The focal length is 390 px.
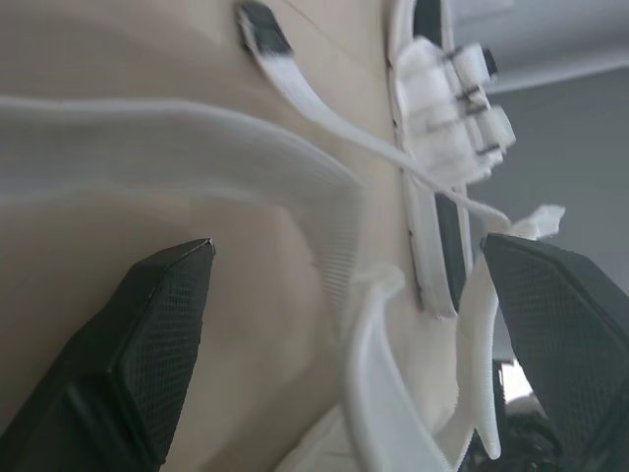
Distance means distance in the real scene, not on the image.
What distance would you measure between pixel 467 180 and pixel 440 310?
10.8cm

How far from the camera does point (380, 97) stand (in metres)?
0.259

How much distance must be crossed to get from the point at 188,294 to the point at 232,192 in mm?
29

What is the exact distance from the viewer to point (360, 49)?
23.5cm

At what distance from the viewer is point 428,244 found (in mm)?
295

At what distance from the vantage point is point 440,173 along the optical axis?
275 mm

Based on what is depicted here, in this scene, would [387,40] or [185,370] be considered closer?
[185,370]

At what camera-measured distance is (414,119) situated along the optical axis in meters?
0.269

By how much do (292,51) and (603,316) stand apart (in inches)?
5.16

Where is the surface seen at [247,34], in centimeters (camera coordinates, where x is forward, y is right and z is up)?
(12.3, -2.2, 6.4)

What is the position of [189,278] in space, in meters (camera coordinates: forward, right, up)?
(0.081, -0.026, -0.009)

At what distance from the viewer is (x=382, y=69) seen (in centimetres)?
26.8

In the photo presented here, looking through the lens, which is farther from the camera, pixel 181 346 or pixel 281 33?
pixel 281 33

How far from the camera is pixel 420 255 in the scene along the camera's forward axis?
30.0 cm

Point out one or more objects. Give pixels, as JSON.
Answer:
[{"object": "strap", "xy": [383, 373]}]

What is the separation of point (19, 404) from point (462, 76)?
0.273m

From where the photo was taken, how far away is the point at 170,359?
70mm

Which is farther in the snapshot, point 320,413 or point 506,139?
point 506,139
